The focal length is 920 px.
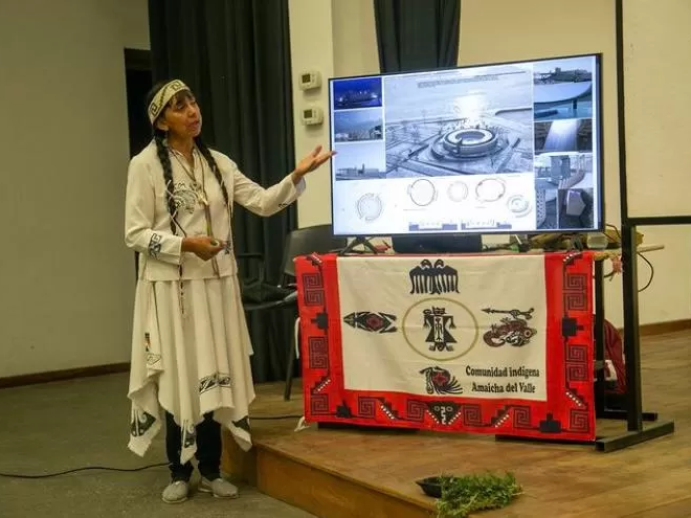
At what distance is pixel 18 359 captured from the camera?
559 centimetres

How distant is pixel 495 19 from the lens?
17.6 ft

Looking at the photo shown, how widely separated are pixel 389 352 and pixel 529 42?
2.95 meters

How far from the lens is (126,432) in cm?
409

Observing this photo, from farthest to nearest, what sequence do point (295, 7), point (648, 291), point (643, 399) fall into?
1. point (648, 291)
2. point (295, 7)
3. point (643, 399)

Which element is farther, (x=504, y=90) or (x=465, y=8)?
(x=465, y=8)

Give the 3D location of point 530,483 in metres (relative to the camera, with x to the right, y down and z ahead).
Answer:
(0.49, 0.60, 2.46)

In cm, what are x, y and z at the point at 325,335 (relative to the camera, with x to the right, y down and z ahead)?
(-7, 27, 318)

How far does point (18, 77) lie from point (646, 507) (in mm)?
4633

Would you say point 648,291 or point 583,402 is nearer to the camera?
point 583,402

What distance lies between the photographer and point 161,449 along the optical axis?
374 centimetres

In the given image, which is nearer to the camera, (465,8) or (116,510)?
(116,510)

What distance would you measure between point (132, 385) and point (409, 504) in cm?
104

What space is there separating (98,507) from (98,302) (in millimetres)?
3085

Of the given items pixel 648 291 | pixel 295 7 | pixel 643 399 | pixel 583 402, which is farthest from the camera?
pixel 648 291

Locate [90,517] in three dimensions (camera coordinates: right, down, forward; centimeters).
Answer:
(-79, 81, 285)

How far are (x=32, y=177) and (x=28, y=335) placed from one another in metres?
0.97

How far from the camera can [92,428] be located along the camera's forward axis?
4.22 metres

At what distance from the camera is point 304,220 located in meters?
4.70

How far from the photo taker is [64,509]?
9.72 feet

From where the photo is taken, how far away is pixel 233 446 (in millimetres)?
3316

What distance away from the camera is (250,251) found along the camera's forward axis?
15.9ft

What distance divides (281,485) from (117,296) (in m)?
3.28
